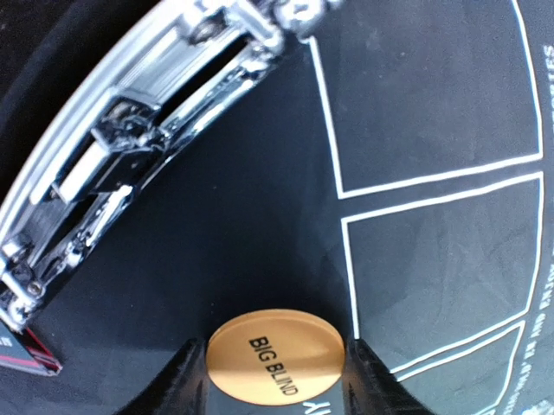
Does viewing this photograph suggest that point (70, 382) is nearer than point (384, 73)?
No

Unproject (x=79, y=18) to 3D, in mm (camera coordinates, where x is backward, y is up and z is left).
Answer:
(-63, 55, 58)

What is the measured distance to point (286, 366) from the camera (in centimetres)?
9.0

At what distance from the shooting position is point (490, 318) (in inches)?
4.03

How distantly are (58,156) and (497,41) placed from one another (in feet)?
0.457

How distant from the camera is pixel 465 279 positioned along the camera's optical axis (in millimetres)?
97

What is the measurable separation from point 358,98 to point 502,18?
0.252ft

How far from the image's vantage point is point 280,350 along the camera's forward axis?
0.290 ft

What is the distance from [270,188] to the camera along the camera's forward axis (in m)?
0.087

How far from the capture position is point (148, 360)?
3.87 inches

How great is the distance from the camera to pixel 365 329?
99 millimetres

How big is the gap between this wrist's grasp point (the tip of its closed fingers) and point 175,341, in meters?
0.037

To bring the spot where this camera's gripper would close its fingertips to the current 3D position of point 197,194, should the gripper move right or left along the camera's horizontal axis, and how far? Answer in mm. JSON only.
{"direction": "left", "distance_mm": 23}

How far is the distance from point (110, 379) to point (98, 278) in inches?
2.10

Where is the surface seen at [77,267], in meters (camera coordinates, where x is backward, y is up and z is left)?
(-0.086, -0.022, 0.069)

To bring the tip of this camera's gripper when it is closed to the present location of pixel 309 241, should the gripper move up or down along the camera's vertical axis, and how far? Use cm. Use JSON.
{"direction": "up", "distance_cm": 4.0}

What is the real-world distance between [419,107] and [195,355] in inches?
4.21

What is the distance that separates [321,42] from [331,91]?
1.5 centimetres

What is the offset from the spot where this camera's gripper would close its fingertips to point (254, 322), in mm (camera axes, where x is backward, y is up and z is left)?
(8, 15, 6)

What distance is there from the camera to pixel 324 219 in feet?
0.293

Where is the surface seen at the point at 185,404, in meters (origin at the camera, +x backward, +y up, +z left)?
(-0.072, -0.061, 0.027)

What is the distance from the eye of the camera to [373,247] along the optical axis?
92 mm

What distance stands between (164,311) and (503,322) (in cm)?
15.0
